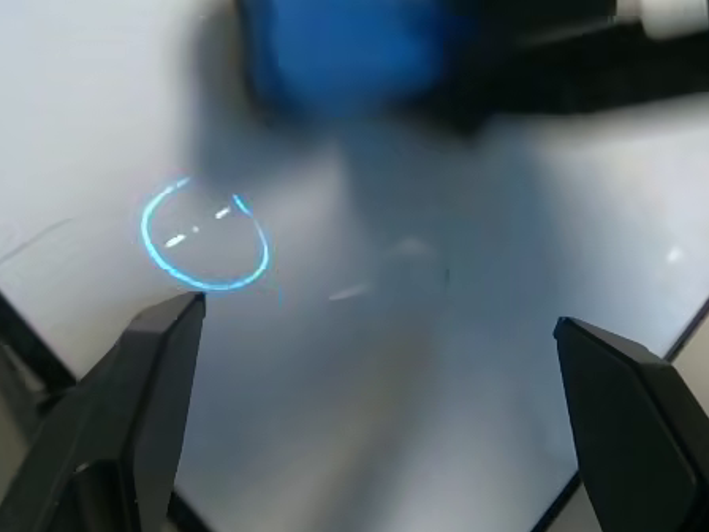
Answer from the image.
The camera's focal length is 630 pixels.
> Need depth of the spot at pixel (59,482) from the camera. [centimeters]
Close to 7.1 centimeters.
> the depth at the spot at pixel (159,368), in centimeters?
Estimated at 9.2 centimeters.
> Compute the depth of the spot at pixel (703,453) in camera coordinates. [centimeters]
8.4 centimeters or so.
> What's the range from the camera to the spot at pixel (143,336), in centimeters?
The camera is 9.8 centimeters from the spot at pixel (143,336).
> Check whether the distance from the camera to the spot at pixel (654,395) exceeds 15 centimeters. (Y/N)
N
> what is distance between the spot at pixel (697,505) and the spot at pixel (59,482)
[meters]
~0.080 meters
